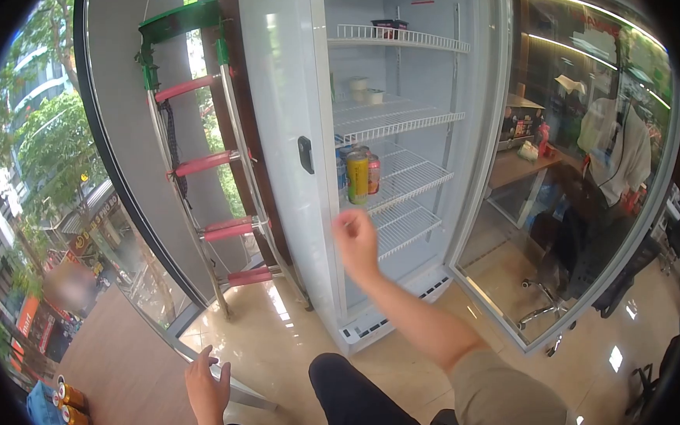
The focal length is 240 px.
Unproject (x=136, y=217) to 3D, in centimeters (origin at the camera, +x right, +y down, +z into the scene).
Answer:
(-92.1, 2.3, 79.0)

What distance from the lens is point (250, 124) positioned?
0.932 metres

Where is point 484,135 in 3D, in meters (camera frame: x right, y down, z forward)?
(0.466, -0.248, 0.638)

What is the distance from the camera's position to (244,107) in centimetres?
85.5

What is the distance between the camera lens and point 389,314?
403 mm

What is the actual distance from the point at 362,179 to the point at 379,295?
1.082ft

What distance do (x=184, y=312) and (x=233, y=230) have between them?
0.794 m

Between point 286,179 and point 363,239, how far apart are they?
556 millimetres

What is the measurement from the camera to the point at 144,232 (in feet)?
2.763

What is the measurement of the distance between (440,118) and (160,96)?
2.983 feet

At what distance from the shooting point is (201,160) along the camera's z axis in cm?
74.8

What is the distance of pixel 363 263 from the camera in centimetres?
41.0

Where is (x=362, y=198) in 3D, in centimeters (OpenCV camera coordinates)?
(6.3, -4.0, 67.6)

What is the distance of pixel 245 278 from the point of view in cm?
108.9

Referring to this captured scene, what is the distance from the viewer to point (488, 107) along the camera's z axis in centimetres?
58.1

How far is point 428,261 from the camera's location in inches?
41.20

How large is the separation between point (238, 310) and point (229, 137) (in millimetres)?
972
